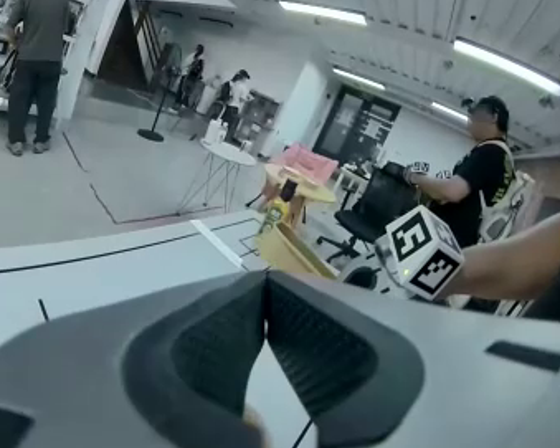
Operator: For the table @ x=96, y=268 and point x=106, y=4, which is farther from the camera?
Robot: Point x=106, y=4.
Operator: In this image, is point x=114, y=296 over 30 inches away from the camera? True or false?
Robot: False.
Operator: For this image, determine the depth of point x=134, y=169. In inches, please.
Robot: Approx. 89.5 inches.
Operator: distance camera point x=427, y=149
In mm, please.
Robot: Approx. 4579 millimetres.
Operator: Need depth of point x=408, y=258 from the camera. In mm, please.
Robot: Approx. 286 millimetres.
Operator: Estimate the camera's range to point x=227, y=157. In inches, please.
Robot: Approx. 67.7 inches.
